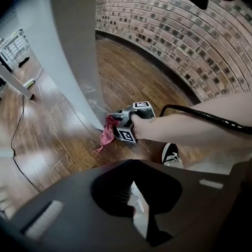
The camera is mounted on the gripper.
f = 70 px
Give me the depth of point [85, 146]. (Unit: centimeters) Roughly is fine. Tell me briefly.
I'd estimate 37 cm.

Depth check: is point [62, 134] in front of point [146, 88] from the camera's point of view? Reply YES or NO.
YES.

What's the depth to point [134, 187]? (Unit: centimeters) Roughly is fine. Tell me briefly.
It's about 35 cm away.

At what distance from the camera does point [139, 53] appear? (Unit: centimeters) Roughly is fine. Tell me briefly.
Its depth is about 62 cm.

Which is nearer to us in this shot, point [126, 116] or point [74, 79]? Tell me briefly.
Point [74, 79] is nearer.

